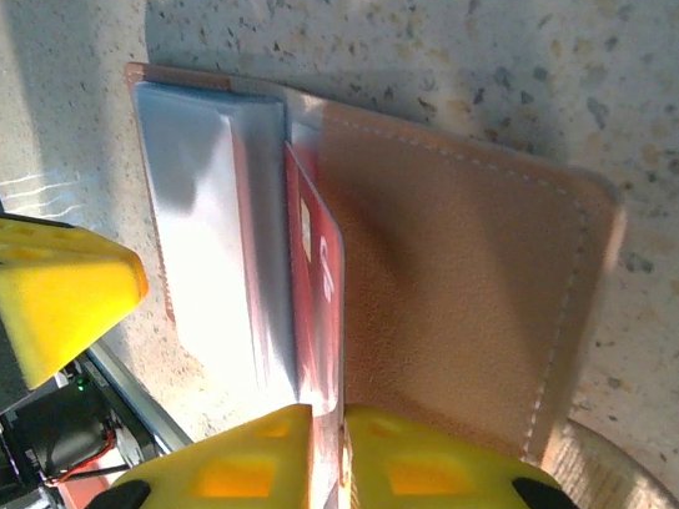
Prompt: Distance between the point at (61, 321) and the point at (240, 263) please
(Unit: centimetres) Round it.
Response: Just about 5 cm.

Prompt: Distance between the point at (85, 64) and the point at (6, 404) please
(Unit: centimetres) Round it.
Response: Just about 15 cm.

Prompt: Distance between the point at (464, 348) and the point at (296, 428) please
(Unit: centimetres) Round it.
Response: Just about 3 cm.

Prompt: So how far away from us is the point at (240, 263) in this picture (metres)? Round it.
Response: I'd say 0.13 m.

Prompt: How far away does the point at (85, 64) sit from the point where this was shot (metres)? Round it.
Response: Roughly 0.20 m.

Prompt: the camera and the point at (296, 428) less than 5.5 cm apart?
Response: No

